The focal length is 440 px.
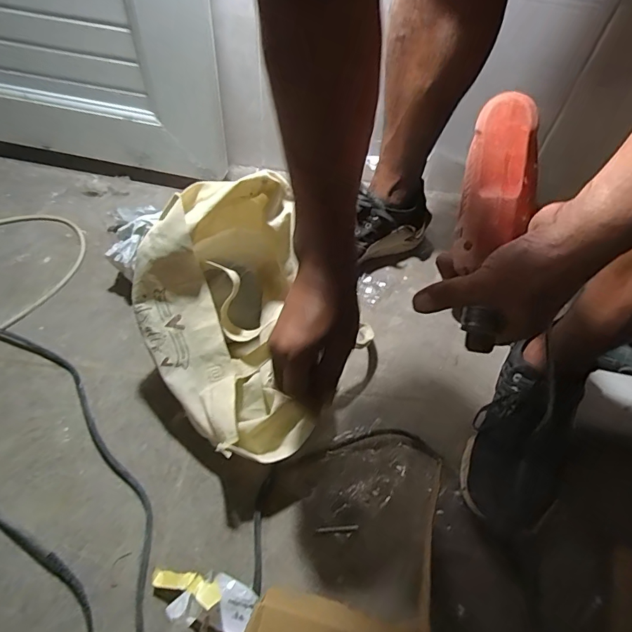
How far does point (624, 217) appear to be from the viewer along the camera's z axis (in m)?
0.28

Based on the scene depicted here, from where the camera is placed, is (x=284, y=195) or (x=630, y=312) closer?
(x=630, y=312)

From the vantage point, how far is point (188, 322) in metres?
0.53

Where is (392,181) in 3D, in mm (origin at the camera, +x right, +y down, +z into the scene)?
(115, -203, 661)

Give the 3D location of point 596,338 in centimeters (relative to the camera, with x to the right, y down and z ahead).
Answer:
(30.8, 2.5, 48.1)

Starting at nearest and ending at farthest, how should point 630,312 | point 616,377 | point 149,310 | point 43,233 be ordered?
point 630,312, point 149,310, point 616,377, point 43,233

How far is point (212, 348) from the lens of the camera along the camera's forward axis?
0.53 meters

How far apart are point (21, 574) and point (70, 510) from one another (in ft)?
0.23

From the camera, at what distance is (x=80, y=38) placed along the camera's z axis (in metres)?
0.63

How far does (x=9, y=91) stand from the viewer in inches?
29.57

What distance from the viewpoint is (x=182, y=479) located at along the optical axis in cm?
53.7

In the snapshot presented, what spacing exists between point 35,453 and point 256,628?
0.38 m

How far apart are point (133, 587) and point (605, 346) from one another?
57.8 centimetres

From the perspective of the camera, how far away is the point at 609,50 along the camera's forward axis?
590mm

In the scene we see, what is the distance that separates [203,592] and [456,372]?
16.60 inches

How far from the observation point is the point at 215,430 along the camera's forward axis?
1.671 ft

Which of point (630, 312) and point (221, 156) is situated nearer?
point (630, 312)

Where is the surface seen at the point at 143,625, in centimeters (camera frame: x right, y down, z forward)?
(-17.7, 31.7, 44.9)

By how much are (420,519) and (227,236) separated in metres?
0.43

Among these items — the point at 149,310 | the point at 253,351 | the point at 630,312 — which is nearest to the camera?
the point at 630,312

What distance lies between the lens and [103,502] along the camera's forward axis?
0.52 meters

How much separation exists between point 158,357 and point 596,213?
1.516 ft

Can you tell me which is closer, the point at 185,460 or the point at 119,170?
the point at 185,460
